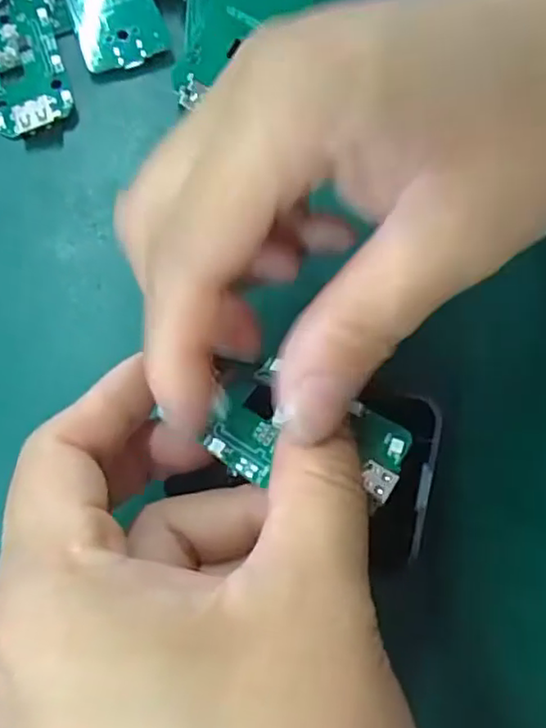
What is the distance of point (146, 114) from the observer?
0.226m

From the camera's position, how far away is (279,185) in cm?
11.8

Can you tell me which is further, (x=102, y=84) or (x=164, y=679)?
(x=102, y=84)

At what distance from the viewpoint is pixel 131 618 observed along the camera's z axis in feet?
0.346

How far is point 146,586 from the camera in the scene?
0.368ft

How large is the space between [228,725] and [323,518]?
0.041 meters

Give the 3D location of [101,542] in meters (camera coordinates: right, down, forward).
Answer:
(-0.031, 0.033, 0.118)

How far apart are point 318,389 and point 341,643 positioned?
0.048m

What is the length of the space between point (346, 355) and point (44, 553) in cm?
6.8

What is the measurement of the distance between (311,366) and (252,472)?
3.6cm

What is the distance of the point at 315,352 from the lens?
13.3 centimetres

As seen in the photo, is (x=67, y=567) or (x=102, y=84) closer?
(x=67, y=567)

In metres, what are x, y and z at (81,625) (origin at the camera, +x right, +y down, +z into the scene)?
(-0.030, 0.041, 0.103)

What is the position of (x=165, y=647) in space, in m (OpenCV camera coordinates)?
(-0.017, 0.044, 0.103)

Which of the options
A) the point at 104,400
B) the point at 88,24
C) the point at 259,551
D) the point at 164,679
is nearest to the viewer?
the point at 164,679

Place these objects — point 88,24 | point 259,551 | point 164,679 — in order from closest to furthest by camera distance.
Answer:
1. point 164,679
2. point 259,551
3. point 88,24

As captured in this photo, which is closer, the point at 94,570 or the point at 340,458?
the point at 94,570

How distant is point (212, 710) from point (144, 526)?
0.063 metres

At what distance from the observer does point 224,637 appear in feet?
0.344

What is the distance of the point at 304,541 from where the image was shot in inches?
4.79

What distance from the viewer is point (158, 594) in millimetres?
111

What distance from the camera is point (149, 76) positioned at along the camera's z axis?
0.758ft

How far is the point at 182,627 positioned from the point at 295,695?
2.1cm
